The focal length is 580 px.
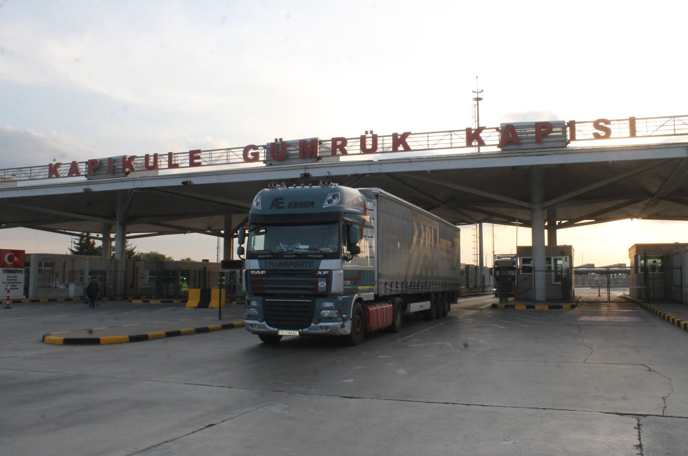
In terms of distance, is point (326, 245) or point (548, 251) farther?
point (548, 251)

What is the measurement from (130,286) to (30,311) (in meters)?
15.0

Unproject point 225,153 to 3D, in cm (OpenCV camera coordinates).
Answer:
(-660, -417, 3247)

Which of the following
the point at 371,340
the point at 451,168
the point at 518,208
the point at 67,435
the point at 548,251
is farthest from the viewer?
the point at 518,208

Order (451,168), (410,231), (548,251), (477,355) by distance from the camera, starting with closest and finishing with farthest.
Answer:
1. (477,355)
2. (410,231)
3. (451,168)
4. (548,251)

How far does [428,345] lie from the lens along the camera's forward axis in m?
13.1

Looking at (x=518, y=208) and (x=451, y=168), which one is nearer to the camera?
(x=451, y=168)

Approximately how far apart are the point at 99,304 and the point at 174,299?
5.10 meters

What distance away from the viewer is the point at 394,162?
27.8 metres

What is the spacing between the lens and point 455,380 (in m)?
8.84

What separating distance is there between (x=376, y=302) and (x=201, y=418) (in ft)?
26.7

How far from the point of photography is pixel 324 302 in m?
11.9

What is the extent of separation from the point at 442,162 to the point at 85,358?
19.4 meters

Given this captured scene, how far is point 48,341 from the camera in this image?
13.9m

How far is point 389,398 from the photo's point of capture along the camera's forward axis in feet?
24.9

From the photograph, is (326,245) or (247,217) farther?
(247,217)

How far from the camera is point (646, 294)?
30.2 m

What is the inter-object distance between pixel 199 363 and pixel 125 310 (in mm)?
18268

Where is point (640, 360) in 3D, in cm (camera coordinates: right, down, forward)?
(553, 247, 1089)

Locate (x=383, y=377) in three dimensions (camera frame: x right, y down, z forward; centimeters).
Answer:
(62, 234, 914)

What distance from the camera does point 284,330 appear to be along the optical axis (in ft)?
39.7

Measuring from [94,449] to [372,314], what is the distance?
8805mm

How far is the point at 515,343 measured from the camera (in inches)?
539
